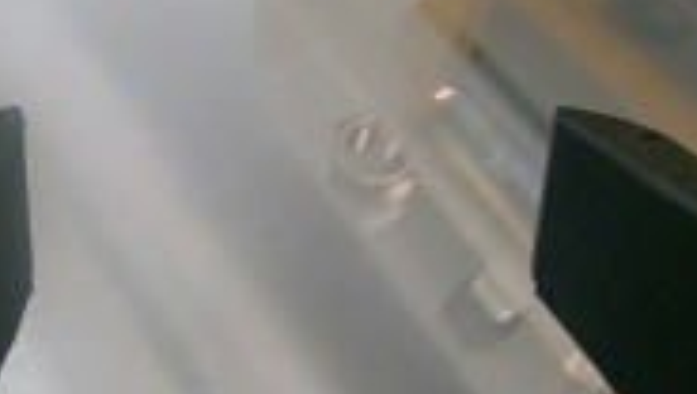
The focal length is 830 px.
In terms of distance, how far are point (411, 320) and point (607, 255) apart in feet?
0.783

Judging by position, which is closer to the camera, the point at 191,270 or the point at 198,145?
the point at 191,270

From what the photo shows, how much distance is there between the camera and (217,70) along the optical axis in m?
0.374

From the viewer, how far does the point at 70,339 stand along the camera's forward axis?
295 mm

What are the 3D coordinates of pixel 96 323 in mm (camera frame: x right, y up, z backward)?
(-94, -48, -300)

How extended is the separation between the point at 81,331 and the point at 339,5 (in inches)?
7.31

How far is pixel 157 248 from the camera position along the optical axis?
1.057 feet

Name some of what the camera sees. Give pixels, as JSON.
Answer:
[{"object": "clear drawer", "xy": [543, 32]}]

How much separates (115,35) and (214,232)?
0.370 ft

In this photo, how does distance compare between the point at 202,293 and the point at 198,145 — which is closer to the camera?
the point at 202,293

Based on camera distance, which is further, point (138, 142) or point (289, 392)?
point (138, 142)

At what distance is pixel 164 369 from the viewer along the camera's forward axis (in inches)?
11.76

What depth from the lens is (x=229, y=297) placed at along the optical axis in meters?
0.319

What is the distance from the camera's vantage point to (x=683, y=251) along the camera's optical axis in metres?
0.084

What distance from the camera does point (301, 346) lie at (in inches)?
12.41

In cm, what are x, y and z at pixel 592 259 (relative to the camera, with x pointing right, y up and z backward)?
(2.6, -0.7, -9.8)

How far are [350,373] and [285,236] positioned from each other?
0.060 metres

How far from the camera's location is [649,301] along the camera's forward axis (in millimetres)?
89
